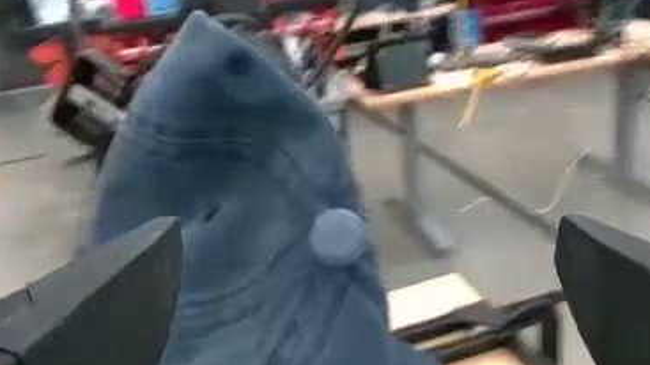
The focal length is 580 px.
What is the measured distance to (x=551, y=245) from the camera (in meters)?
2.569

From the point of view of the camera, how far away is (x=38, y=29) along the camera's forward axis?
93.61 inches

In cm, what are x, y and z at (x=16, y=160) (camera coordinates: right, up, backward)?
(-241.8, 17.5, -437.6)

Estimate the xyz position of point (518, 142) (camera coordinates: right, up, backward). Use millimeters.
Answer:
(1259, 266, -3739)

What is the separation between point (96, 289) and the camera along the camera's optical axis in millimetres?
74

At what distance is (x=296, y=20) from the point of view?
2156 millimetres

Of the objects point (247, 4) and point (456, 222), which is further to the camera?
point (456, 222)

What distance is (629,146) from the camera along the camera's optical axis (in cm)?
296.7

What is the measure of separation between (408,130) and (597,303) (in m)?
2.636

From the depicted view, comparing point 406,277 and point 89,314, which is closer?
point 89,314

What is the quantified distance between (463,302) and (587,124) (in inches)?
134.68

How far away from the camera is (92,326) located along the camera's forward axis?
73 mm

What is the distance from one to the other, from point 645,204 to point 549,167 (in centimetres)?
63.0

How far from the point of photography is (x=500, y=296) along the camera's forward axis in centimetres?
228.1

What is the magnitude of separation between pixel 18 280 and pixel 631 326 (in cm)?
308.8

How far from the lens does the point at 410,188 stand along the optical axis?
9.342 ft

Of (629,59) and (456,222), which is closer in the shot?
(629,59)
